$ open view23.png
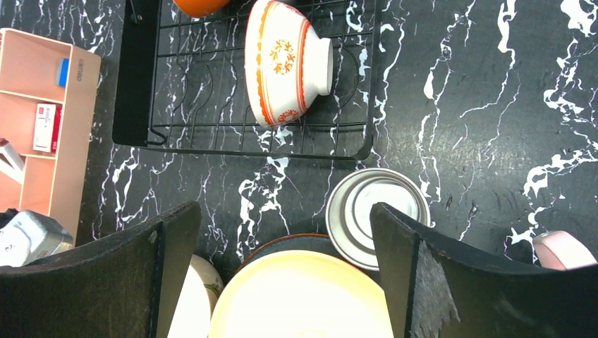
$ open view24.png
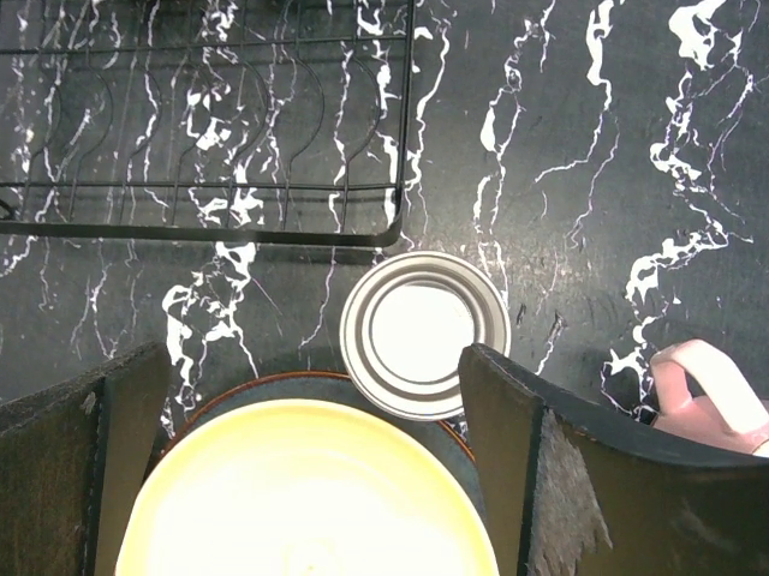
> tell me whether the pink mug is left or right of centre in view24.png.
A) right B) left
A) right
